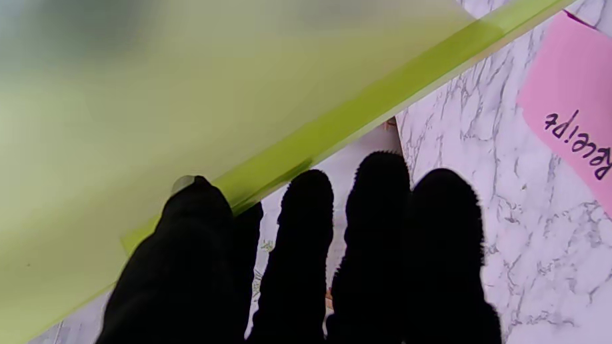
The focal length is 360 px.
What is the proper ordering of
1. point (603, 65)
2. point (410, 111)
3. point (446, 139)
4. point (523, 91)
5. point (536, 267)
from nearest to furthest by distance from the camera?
point (603, 65)
point (536, 267)
point (523, 91)
point (446, 139)
point (410, 111)

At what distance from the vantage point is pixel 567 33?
0.297 m

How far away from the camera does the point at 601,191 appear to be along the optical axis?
251 mm

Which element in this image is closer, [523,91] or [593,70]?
[593,70]

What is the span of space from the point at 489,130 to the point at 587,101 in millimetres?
124

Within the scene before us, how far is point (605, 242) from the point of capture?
245 mm

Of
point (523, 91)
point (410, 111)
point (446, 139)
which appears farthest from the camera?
point (410, 111)

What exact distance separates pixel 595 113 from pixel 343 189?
17.04 inches

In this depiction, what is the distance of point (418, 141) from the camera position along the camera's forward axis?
597 millimetres

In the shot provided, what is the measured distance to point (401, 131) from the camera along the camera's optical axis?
2.258ft

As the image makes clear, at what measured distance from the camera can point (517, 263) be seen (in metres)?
0.328

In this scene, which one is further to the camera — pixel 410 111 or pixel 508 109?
pixel 410 111

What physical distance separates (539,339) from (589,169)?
0.441 feet

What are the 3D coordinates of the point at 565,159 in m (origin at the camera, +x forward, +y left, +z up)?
(0.285, -0.186, 0.008)

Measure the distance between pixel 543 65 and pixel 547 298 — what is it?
18.5 centimetres

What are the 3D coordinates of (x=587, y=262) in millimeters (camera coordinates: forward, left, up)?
(256, -186, -61)

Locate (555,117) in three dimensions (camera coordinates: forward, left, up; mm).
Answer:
(299, -187, 40)

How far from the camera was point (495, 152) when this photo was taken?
38.0cm

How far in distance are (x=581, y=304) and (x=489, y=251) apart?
11.8 centimetres

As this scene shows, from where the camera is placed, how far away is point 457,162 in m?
0.460

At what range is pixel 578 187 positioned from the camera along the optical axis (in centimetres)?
27.2

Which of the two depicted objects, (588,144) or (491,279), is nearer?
(588,144)

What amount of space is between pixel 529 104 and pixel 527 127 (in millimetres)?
19
